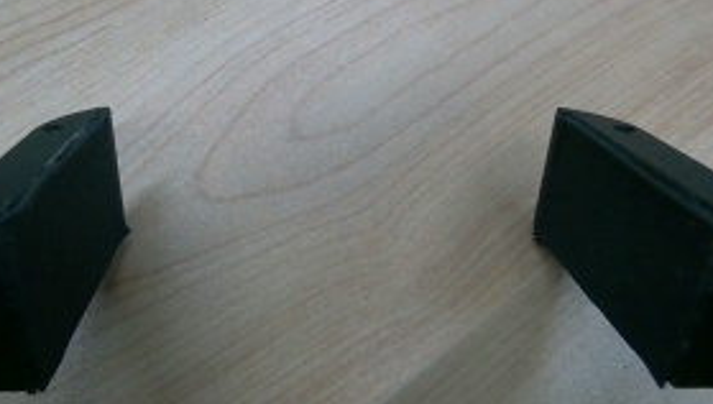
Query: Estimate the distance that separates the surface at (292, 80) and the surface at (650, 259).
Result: 7.2 cm
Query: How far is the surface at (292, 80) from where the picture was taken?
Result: 11.4 cm
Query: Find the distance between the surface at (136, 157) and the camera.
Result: 10.5 cm
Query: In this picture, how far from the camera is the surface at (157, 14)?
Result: 11.7 cm
